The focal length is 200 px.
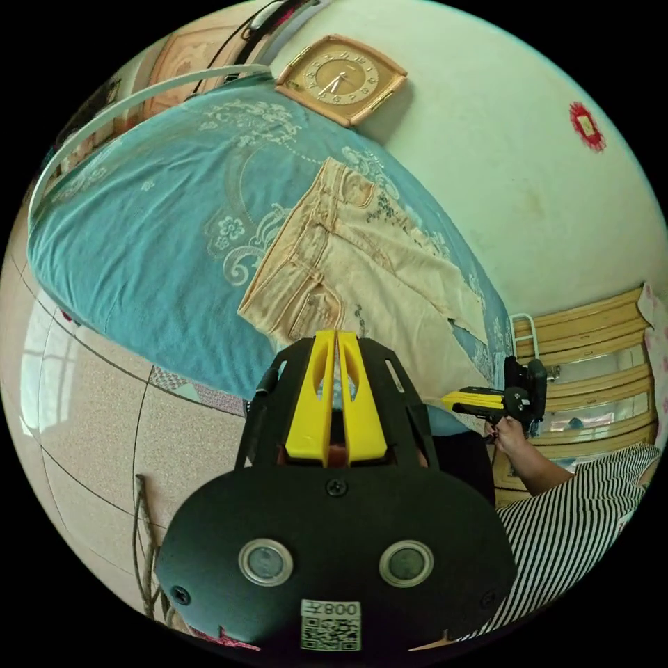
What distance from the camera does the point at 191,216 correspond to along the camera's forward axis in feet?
0.675

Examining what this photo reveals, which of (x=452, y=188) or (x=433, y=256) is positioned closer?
(x=433, y=256)

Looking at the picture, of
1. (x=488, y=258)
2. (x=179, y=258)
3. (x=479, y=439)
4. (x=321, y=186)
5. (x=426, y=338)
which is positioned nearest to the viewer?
(x=179, y=258)

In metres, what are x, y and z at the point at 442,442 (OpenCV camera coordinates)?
(0.352, 0.339, 0.545)

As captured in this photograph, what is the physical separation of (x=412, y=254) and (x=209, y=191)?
0.509 m

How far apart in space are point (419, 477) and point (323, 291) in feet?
0.967

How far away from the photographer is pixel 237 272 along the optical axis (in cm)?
24.3

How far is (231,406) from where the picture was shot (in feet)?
2.374

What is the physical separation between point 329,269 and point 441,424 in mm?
493

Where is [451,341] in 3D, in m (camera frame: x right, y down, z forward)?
(0.351, 0.000, 0.546)

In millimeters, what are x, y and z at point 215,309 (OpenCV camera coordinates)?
(-154, -39, 217)

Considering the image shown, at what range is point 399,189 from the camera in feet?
1.898

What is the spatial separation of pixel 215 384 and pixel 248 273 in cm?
15.9

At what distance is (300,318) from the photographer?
11.09 inches

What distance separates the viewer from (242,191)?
259 millimetres

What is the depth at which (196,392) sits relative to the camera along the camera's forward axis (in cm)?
65.7

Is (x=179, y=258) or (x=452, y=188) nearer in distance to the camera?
(x=179, y=258)

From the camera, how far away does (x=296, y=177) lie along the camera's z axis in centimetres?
33.0

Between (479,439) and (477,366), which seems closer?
(479,439)

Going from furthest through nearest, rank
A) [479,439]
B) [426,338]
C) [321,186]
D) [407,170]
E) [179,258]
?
[407,170]
[479,439]
[426,338]
[321,186]
[179,258]

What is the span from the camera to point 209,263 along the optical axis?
8.63 inches

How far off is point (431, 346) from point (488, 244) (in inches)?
41.56

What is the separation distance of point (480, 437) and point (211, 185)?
103.7 centimetres
